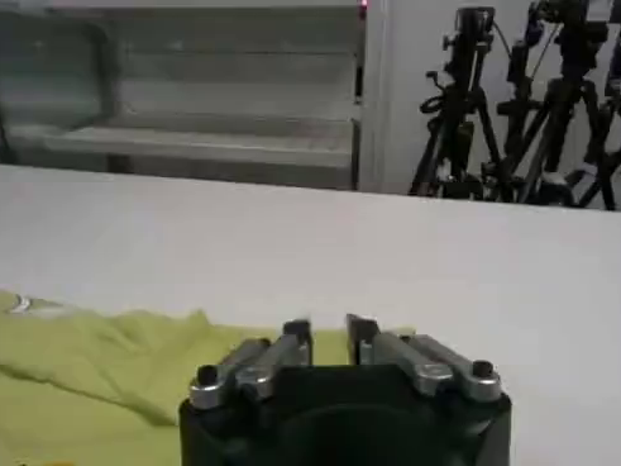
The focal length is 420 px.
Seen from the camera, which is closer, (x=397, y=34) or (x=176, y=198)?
(x=176, y=198)

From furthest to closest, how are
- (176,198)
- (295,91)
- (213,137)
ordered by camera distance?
(295,91) > (213,137) > (176,198)

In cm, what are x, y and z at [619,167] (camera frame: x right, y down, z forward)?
(91.8, -19.3, 121.5)

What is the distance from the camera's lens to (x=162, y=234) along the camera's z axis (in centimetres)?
48.5

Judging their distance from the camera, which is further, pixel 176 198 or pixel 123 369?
pixel 176 198

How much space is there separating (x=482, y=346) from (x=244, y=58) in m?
1.284

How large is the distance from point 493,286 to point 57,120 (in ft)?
4.714

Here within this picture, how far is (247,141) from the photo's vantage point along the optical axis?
3.846ft

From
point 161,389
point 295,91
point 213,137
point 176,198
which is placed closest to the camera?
point 161,389

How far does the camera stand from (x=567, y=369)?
0.935 feet

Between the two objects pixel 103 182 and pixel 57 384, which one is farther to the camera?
pixel 103 182

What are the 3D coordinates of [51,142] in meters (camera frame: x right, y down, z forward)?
(-0.746, -0.259, 1.220)

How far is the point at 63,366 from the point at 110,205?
1.064ft

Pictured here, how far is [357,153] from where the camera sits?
0.929 meters

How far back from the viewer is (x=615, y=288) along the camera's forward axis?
378mm

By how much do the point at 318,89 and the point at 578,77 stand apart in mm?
725

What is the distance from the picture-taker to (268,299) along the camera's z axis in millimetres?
365

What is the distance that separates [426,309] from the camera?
350 mm

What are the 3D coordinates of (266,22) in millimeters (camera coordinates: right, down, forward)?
(-137, -650, 1306)

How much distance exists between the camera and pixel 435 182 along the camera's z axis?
42.86 inches

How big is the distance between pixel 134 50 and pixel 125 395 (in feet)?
4.756

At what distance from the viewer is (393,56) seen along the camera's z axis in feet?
4.481

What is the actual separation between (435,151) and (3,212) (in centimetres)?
91.4
